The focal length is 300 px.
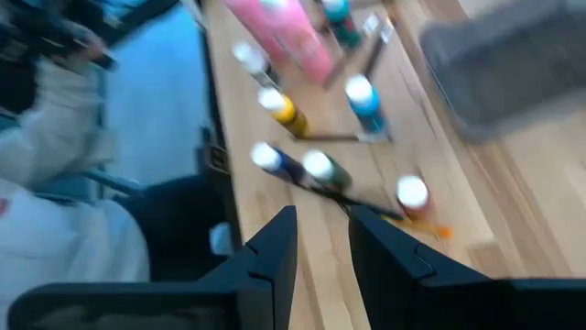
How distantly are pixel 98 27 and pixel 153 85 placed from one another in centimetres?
140.0

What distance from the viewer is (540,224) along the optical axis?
0.31 meters

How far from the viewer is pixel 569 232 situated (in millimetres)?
301

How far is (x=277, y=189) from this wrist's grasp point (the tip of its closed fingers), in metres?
0.34

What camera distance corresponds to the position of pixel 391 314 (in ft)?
0.23

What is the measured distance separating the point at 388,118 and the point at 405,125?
0.02m

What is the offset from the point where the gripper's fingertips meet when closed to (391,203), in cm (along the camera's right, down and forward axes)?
(10.7, 3.0, 27.1)

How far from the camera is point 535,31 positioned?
358 millimetres

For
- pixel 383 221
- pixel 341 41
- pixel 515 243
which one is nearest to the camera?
pixel 383 221

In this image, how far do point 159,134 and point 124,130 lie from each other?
1.168 feet

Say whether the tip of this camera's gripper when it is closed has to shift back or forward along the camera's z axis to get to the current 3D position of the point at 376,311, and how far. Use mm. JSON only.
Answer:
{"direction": "back", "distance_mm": 31}

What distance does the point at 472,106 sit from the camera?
14.47 inches

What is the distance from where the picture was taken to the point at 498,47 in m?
0.37

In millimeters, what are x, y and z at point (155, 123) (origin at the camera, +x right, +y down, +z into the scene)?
(-912, -270, 1865)

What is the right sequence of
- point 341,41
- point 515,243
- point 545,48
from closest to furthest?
point 515,243 < point 545,48 < point 341,41

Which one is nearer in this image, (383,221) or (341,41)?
(383,221)

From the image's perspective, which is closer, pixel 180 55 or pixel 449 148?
pixel 449 148

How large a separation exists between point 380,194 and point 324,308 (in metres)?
0.16

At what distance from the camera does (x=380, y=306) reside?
2.99 inches

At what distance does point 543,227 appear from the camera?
0.31 m

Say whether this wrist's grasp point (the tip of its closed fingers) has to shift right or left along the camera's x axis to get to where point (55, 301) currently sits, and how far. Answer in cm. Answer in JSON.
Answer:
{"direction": "left", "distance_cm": 3.9}

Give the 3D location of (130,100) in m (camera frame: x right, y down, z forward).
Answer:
(-1.175, -0.455, 2.046)

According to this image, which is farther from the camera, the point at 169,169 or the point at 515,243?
the point at 169,169

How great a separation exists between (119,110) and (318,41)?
83.18 inches

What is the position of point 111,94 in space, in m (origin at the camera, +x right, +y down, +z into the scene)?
(-1.390, -0.524, 2.170)

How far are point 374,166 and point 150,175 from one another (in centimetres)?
168.1

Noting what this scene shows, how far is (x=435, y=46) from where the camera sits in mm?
366
